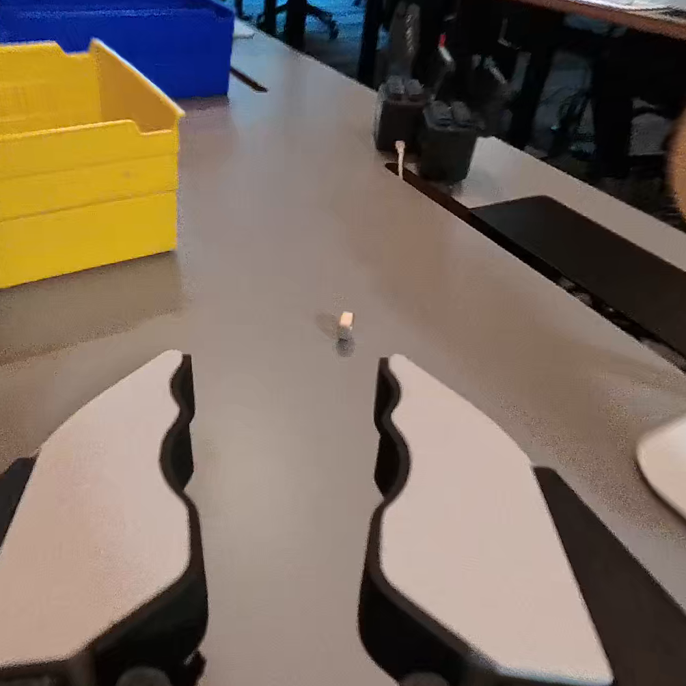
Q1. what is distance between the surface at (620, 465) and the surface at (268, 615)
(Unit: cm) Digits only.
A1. 20

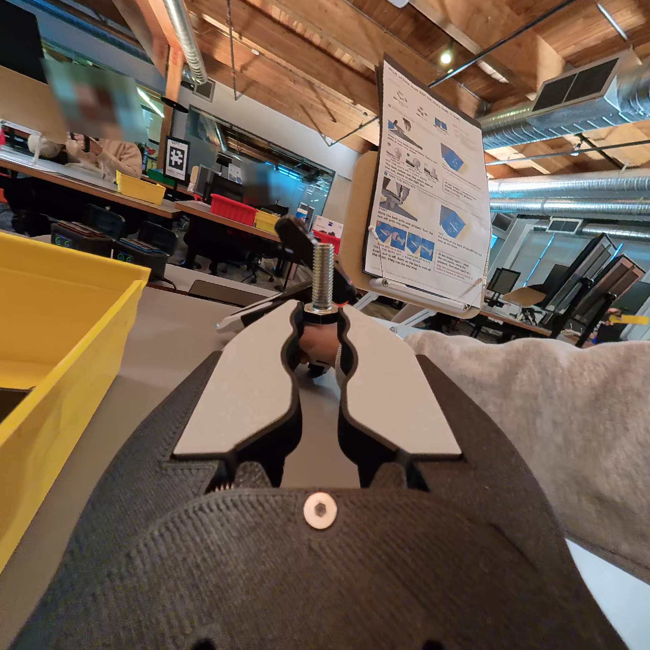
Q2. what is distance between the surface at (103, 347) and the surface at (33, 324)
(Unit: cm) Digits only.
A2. 12

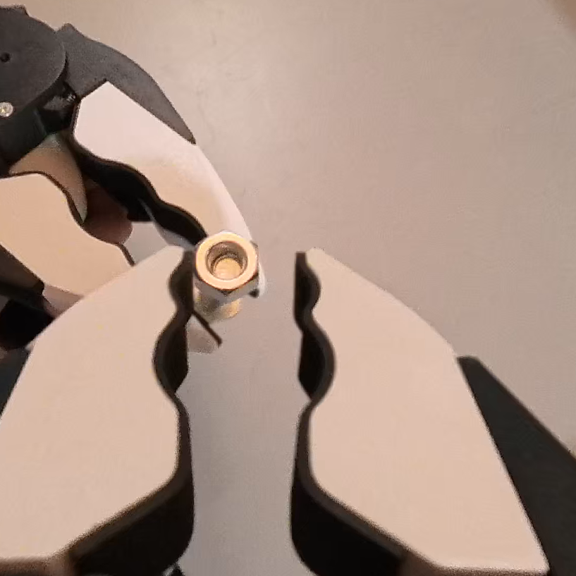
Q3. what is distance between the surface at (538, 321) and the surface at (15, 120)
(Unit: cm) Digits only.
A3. 28

